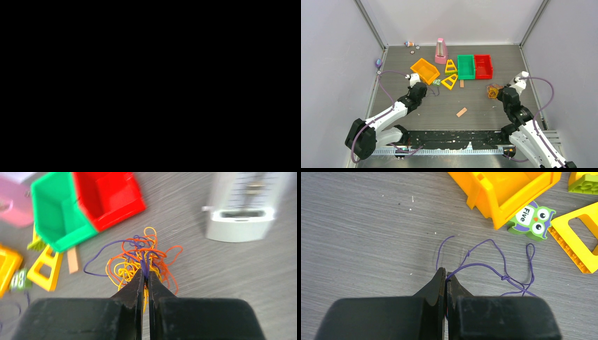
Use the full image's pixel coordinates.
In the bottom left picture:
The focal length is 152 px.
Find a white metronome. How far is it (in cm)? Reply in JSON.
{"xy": [242, 221], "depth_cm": 21.4}
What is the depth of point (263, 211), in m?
0.203
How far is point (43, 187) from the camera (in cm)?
37.4
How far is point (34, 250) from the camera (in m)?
0.431
